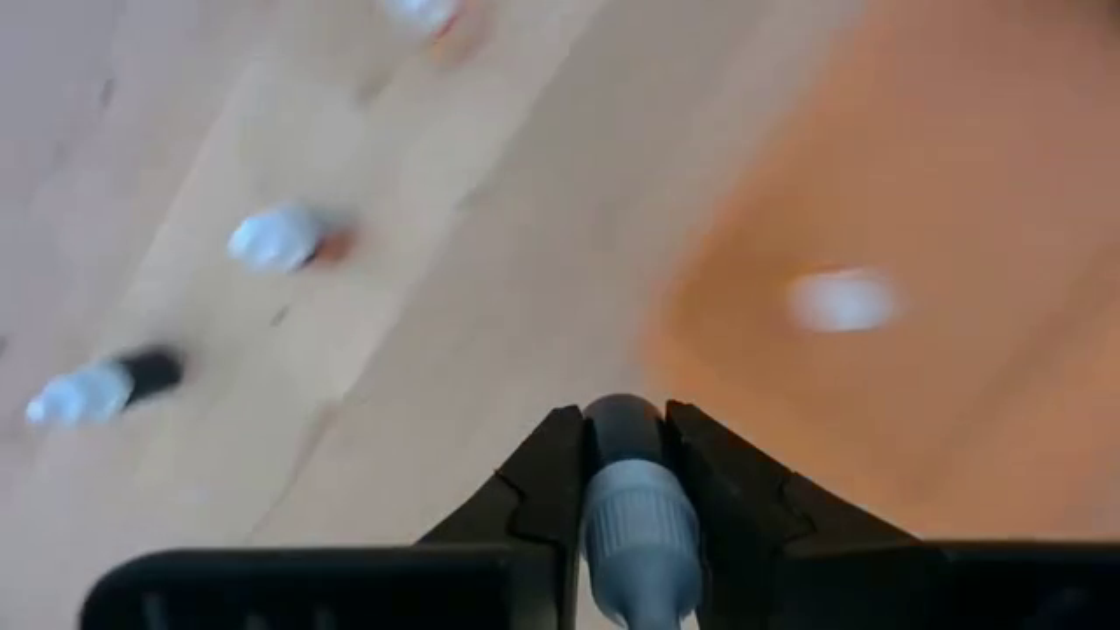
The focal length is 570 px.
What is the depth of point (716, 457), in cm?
7.9
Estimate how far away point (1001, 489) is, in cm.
20.2
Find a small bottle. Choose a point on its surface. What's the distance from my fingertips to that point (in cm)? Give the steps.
Where the fingertips would meet: at (617, 419), depth ≈ 11.0 cm
Small bottle: at (88, 394), depth ≈ 19.2 cm
Ahead = object depth - fingertip depth = 19.2 - 11.0 = 8.2 cm
Right of the fingertips ≈ -17.3 cm
Down from the fingertips ≈ 0.6 cm
Distance = √(ahead² + right² + down²) = √(8.2² + (-17.3)² + 0.6²) = 19.2 cm
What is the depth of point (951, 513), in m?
0.205
